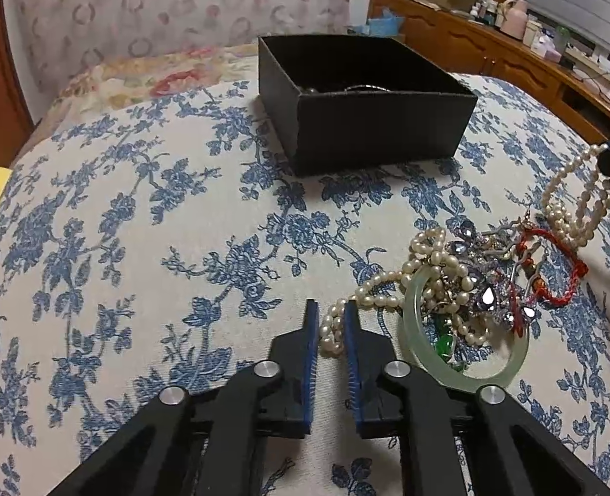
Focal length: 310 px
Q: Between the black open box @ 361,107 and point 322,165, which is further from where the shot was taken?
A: point 322,165
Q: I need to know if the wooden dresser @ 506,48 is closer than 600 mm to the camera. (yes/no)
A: no
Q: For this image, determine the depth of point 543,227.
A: 174 mm
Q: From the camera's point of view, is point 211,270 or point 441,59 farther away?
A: point 441,59
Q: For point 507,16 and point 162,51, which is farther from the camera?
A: point 162,51
